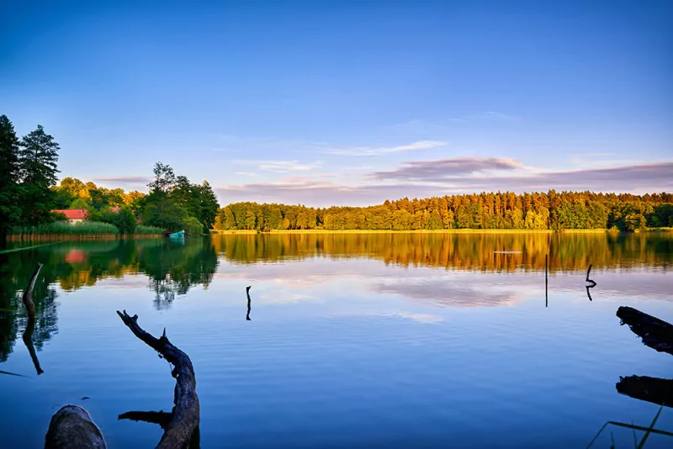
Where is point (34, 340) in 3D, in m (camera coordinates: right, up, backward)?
(-8.42, -3.25, -15.12)

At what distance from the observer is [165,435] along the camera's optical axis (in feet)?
25.0

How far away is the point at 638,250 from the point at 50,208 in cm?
6054

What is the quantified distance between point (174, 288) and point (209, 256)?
25.7m

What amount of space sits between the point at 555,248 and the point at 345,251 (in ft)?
85.1

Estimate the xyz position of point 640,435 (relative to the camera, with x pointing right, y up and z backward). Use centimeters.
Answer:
(512, -355, -912)

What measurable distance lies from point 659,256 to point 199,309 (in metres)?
44.2

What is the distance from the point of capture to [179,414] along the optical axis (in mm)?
8281

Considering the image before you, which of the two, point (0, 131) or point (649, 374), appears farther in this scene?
point (0, 131)

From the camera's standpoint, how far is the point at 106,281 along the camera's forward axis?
96.8 ft

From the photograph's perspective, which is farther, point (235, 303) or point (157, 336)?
point (235, 303)

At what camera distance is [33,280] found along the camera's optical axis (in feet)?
57.0

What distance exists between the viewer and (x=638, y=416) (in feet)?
32.4

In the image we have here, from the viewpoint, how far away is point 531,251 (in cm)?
5878

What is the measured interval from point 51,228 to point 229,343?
65623 mm

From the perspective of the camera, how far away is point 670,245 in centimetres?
6894

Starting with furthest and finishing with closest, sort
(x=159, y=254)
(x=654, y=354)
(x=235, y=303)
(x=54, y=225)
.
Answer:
(x=54, y=225), (x=159, y=254), (x=235, y=303), (x=654, y=354)

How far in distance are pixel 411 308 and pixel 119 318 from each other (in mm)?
10853

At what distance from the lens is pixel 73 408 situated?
8281 millimetres

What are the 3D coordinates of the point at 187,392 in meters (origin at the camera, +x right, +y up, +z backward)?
(-2.50, -2.81, -9.06)

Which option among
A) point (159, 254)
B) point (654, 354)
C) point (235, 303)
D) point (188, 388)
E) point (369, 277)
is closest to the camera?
point (188, 388)

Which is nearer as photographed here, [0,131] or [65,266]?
[65,266]

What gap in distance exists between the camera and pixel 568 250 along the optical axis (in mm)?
61156
